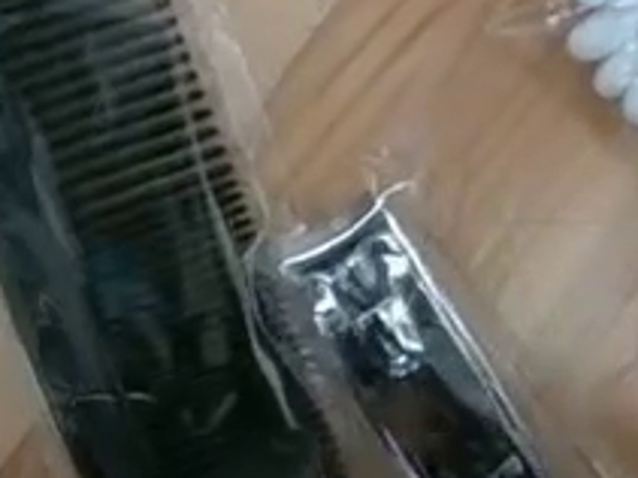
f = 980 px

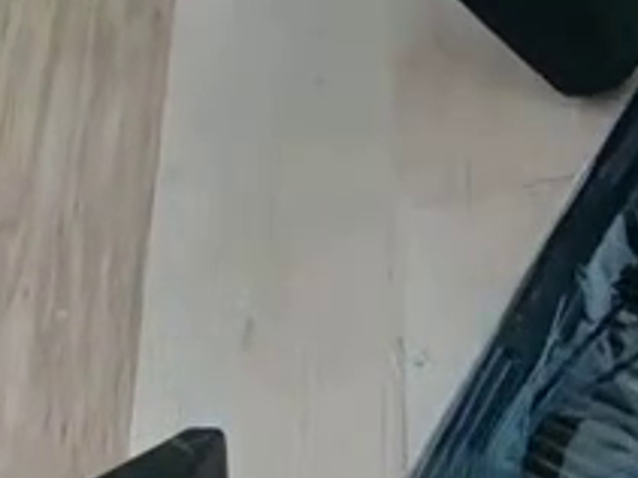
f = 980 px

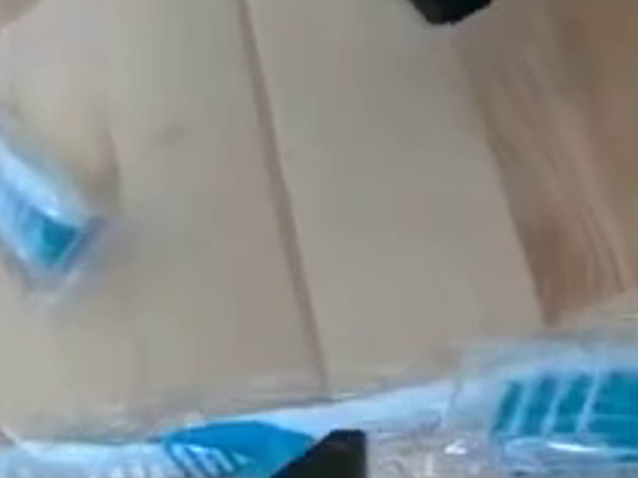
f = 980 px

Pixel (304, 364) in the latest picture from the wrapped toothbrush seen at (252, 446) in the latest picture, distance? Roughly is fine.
18 millimeters.
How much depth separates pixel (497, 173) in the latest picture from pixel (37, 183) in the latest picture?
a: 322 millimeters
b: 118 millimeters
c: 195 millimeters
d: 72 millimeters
d
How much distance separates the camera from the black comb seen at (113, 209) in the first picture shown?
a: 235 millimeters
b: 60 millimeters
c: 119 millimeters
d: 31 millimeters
c
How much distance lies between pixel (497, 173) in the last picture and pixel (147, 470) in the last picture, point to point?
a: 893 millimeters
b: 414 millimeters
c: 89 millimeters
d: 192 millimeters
c
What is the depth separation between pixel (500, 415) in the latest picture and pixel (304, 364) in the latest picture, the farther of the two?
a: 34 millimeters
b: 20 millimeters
a
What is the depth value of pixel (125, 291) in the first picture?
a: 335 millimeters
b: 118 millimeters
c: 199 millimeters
b
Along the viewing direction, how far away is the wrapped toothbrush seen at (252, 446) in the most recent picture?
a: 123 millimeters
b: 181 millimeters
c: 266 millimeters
b
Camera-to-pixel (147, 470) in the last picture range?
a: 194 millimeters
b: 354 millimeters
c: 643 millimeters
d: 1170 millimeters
a
